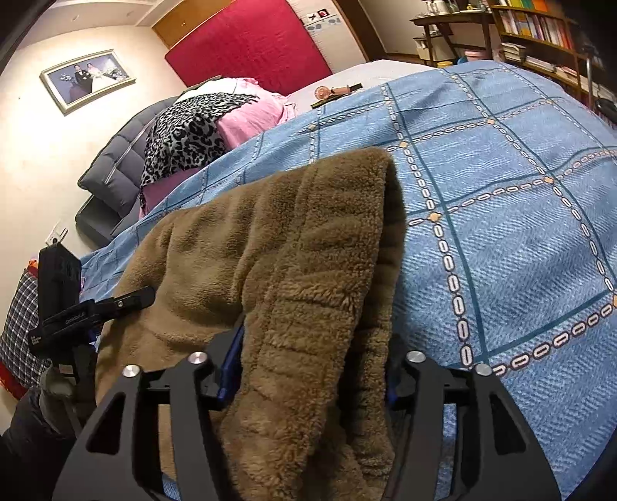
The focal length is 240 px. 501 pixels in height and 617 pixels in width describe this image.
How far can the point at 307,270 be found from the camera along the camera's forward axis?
8.7 cm

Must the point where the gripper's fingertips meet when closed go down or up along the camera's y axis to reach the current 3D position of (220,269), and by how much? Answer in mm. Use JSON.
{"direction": "up", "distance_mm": 27}

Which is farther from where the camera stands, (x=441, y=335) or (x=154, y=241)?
(x=154, y=241)

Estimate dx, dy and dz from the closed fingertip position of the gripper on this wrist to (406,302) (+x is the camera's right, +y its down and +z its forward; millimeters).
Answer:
(64, -4, 13)

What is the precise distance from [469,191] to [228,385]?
0.701 feet

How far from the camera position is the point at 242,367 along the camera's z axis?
85 mm

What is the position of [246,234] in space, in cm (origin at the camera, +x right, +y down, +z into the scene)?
(-3.4, -1.1, 13.3)

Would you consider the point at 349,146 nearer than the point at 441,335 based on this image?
No

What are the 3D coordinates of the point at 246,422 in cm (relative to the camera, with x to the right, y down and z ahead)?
(-2.0, 5.8, 6.5)

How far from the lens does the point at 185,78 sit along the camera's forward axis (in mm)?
2365

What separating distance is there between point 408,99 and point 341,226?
1.052 feet

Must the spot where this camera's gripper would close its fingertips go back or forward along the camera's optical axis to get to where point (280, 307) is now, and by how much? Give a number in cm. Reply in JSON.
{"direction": "back", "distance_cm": 4.5}

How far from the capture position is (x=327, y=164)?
0.336 ft

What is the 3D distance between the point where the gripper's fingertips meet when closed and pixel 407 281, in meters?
0.07

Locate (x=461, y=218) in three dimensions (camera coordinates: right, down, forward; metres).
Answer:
(0.120, -0.027, 0.154)

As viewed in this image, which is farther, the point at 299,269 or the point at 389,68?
the point at 389,68

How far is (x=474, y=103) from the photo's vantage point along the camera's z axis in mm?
212

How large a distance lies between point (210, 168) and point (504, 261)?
50.9 cm

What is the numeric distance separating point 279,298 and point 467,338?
0.11 meters

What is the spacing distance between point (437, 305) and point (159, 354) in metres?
0.20

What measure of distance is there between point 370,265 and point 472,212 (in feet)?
0.43

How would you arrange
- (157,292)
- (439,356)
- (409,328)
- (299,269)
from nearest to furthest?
(299,269) < (439,356) < (409,328) < (157,292)

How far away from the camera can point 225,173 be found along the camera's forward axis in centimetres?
43.0

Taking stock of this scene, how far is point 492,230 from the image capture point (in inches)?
5.24

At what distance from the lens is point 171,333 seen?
0.15 m

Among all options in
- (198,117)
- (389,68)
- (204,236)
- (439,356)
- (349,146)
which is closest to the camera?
(439,356)

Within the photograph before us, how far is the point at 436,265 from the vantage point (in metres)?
0.14
